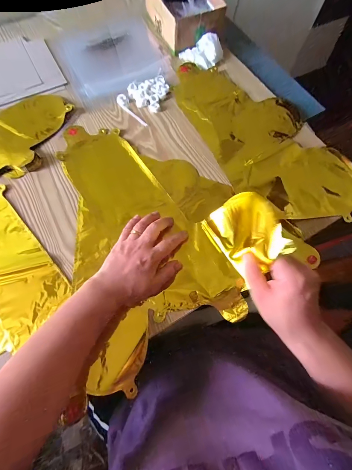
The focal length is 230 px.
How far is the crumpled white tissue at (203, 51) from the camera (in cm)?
51.4
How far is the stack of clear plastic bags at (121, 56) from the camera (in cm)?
52.4
